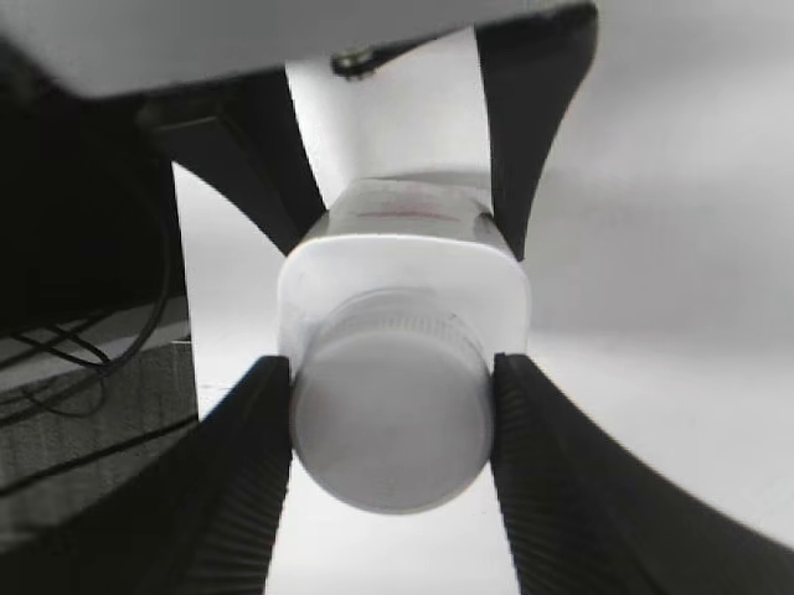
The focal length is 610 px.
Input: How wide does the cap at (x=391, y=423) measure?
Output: Width-wise, the cap at (x=391, y=423) comes in at 35 mm.
